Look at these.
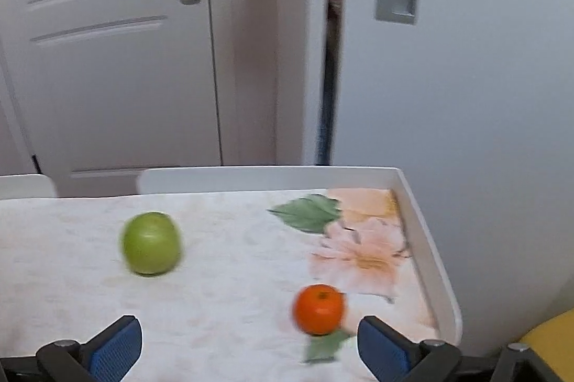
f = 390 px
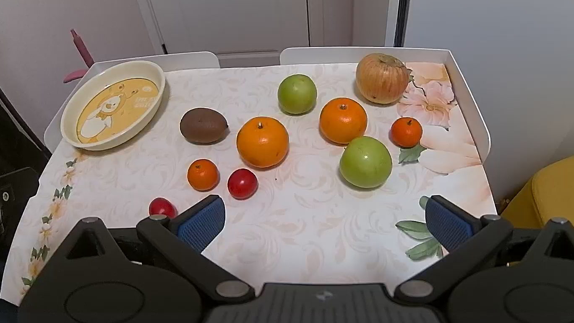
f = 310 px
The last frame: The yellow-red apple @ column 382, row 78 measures 7 centimetres across.
